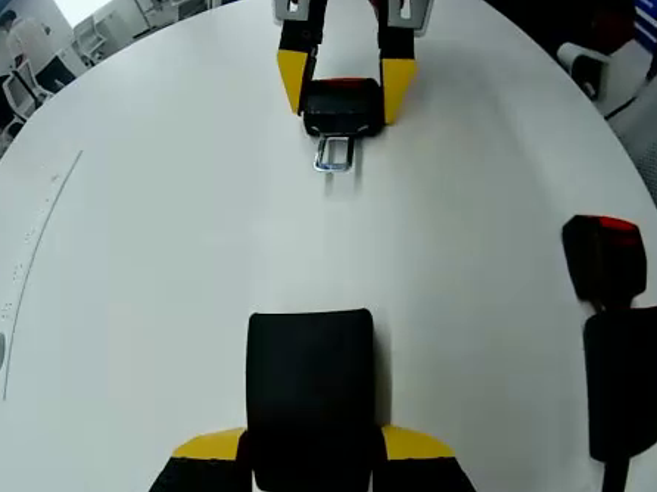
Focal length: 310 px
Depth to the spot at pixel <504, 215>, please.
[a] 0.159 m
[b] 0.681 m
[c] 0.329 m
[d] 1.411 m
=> [a]
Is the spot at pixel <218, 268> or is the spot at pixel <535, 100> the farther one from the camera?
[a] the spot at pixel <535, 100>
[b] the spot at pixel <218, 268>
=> [a]
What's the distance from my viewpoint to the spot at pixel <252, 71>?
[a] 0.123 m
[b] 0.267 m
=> [b]
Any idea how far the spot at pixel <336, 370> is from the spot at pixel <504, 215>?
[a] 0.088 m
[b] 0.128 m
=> [b]
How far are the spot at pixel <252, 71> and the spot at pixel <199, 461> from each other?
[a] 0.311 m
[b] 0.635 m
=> [a]
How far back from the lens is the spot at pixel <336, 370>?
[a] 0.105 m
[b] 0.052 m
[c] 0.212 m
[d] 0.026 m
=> [a]
